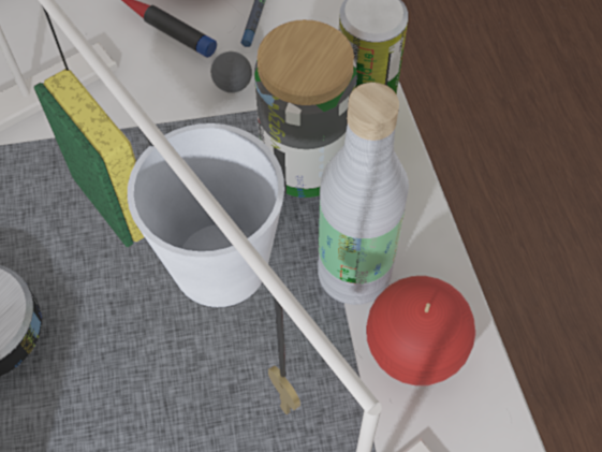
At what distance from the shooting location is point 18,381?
27.28 inches

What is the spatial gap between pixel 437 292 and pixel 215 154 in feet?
0.749

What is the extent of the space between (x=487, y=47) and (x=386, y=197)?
146.9 centimetres

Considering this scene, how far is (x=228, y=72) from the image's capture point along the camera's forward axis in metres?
0.788

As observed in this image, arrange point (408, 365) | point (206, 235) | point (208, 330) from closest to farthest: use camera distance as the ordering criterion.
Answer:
point (206, 235) < point (408, 365) < point (208, 330)

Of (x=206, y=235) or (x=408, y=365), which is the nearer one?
(x=206, y=235)

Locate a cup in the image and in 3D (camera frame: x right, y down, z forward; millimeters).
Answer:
[188,224], at (-65, -1, 531)

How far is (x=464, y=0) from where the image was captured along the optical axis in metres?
2.027

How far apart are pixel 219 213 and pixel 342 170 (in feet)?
0.549

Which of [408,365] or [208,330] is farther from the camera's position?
[208,330]

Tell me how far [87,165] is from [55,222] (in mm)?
215

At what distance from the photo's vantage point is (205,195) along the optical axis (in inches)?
17.04

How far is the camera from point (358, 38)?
26.86 inches

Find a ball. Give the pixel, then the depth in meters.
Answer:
(231, 72), 0.788 meters

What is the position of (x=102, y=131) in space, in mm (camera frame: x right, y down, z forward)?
(-116, -55, 538)

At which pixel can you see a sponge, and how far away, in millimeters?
[91,149], 532 millimeters

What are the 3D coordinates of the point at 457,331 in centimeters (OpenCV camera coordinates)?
(11.1, 7.5, 63.6)

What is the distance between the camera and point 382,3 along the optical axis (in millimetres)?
693

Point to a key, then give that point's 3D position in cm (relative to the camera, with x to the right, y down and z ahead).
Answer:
(284,390), at (-0.9, 9.4, 52.1)

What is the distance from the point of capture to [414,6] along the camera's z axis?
6.619 ft

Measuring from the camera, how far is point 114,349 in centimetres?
70.4
